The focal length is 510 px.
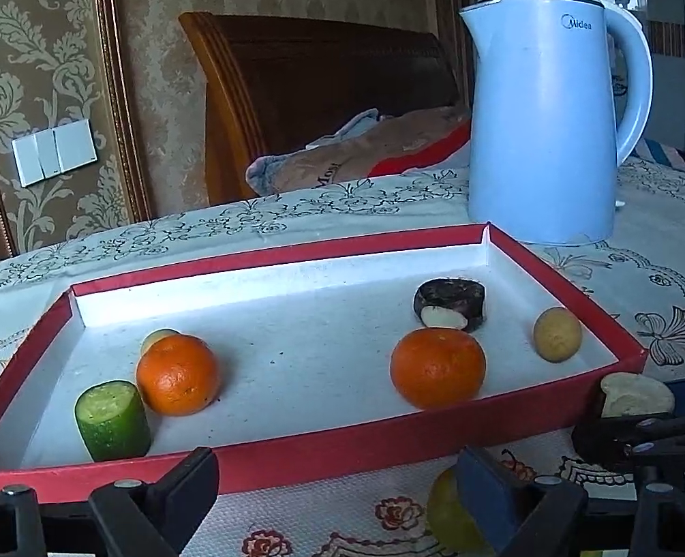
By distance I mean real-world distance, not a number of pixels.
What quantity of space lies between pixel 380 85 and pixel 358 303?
170.5cm

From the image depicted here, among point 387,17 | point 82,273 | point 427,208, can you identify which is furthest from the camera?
point 387,17

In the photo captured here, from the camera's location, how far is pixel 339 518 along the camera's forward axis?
18.2 cm

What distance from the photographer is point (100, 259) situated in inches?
19.31

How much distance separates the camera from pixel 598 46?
1.241 ft

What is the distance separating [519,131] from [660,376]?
25.1cm

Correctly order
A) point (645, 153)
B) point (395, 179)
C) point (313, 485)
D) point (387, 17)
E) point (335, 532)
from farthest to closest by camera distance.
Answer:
point (387, 17) → point (645, 153) → point (395, 179) → point (313, 485) → point (335, 532)

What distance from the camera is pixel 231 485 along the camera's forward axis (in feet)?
0.625

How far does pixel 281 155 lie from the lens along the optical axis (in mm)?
1256

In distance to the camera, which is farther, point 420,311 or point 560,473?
point 420,311

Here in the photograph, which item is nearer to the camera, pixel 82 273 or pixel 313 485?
pixel 313 485

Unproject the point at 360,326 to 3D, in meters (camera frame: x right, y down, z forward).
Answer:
(0.011, 0.029, 0.311)

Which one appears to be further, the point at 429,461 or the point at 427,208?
the point at 427,208

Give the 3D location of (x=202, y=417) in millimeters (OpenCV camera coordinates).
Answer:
(-71, 69, 244)

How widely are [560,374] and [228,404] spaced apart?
0.576 feet

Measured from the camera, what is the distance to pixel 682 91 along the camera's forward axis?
106.30 inches

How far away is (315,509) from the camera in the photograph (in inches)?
7.36

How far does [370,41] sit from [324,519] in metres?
1.959

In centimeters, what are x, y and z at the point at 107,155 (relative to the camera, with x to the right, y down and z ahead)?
(-47.5, -26.0, 94.6)

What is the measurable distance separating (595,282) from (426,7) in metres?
2.623

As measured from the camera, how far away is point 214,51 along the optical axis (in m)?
1.121

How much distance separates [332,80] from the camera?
155.7 centimetres

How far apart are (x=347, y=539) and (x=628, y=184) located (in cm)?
63.4
